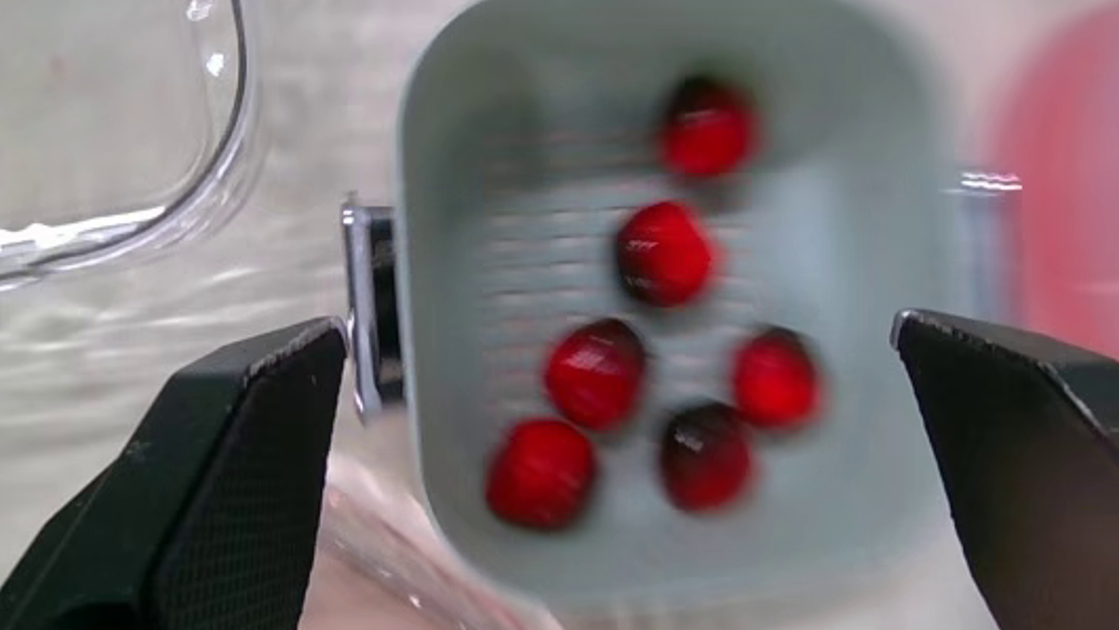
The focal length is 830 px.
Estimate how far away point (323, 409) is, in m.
0.093
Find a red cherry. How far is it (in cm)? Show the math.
Pixel: (542, 473)
Edges: (522, 526), (561, 422)
Size in the image = √((561 - 522)² + (526 - 422)²) = 111 px
Physical size ≈ 3.0 cm
Distance = focal length × physical size / size in the image = 830 × 3.0 / 111 = 22.4 cm
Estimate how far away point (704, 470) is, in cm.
22.4
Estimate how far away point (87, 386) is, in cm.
21.3
